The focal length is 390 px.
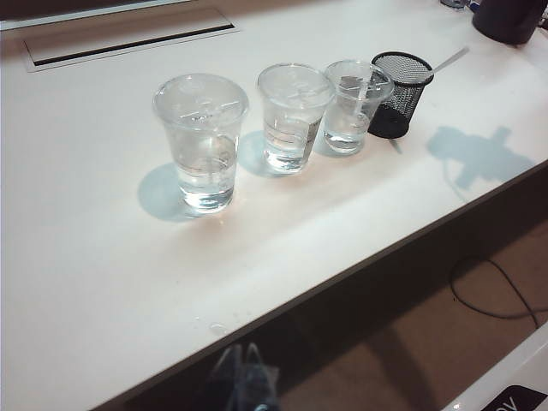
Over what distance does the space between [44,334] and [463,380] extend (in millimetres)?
1100

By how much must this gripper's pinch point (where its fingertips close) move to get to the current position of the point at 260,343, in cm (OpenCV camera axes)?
(-4.9, 35.3, 101.4)

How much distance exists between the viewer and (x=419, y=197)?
21.55 inches

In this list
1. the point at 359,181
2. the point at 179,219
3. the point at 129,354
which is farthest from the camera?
the point at 359,181

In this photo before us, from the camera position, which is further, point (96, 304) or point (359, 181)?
point (359, 181)

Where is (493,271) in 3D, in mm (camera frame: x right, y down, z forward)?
(733, 223, 1349)

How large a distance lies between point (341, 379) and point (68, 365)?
859 mm

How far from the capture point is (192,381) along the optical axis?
1.037m

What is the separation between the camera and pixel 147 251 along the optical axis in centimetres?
44.7

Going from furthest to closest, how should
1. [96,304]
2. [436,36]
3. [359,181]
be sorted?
1. [436,36]
2. [359,181]
3. [96,304]

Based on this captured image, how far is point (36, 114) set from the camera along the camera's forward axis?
1.880ft

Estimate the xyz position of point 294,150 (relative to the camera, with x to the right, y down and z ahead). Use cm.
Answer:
(1.8, -7.5, 51.8)

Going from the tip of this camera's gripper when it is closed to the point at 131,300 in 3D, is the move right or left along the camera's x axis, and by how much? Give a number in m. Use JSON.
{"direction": "left", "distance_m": 0.147}

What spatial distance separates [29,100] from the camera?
59.1 cm

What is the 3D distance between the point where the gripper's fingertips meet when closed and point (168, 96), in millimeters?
350

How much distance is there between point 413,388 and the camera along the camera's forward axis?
107.4cm

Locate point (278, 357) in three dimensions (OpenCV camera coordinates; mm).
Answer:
(-7, 423, 1090)

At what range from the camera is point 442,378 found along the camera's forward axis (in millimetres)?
1100

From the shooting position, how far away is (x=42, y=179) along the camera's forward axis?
49.8 centimetres

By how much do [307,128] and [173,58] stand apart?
0.357 metres

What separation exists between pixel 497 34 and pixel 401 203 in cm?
61.7

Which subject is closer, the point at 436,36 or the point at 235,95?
the point at 235,95

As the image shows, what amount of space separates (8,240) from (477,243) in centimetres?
141.9

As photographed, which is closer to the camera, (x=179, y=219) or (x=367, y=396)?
(x=179, y=219)

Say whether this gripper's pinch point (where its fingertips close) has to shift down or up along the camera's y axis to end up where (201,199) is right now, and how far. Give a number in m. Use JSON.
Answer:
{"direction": "up", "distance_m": 0.046}

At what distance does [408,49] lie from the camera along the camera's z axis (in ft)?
2.694

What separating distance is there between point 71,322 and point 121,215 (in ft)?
0.450
